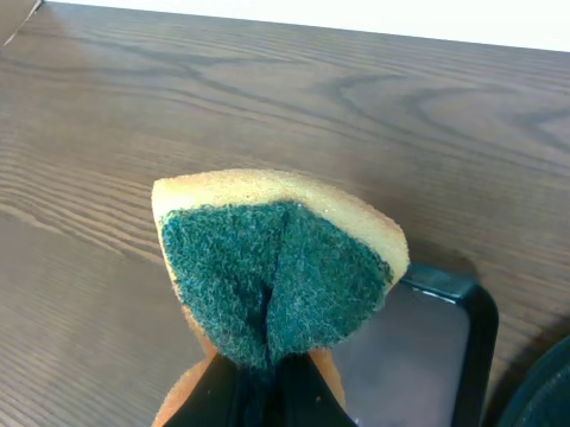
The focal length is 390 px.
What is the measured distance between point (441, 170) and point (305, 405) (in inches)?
13.91

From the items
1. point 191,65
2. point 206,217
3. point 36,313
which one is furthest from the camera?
point 191,65

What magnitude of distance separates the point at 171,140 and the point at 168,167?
37mm

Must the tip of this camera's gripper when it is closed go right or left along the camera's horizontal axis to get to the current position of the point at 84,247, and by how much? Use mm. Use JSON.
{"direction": "left", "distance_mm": 202}

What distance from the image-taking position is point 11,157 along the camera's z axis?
0.46 metres

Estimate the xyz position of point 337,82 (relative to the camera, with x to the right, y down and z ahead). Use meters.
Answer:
(0.059, -0.148, 0.440)

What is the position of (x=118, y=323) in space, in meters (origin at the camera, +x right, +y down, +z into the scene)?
(-0.155, 0.102, 0.348)

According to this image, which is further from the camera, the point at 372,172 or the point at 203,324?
the point at 372,172

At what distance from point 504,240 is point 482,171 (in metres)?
0.07

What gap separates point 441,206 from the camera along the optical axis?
0.36 meters

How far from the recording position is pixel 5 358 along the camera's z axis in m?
0.35

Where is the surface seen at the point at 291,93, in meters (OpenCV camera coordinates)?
(0.007, -0.138, 0.442)

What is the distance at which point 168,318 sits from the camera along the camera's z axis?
344 mm

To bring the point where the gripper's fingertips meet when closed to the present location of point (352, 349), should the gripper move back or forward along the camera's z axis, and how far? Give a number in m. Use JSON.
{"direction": "forward", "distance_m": 0.217}

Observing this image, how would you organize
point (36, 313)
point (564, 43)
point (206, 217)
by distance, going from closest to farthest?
point (206, 217), point (36, 313), point (564, 43)

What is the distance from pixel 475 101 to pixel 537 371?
259 mm

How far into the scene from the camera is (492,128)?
38.7cm

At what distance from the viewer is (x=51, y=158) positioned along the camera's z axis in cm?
45.0

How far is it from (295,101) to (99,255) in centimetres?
26.8

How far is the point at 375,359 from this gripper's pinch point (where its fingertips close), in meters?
0.24

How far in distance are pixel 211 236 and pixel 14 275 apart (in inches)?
16.22

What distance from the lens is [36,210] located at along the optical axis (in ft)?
1.37

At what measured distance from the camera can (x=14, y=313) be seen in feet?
1.20

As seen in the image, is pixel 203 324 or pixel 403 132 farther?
pixel 403 132

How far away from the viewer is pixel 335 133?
41.0cm

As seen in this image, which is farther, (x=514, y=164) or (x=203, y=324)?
(x=514, y=164)

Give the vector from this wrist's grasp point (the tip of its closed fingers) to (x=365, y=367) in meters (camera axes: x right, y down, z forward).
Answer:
(0.069, 0.087, 0.210)
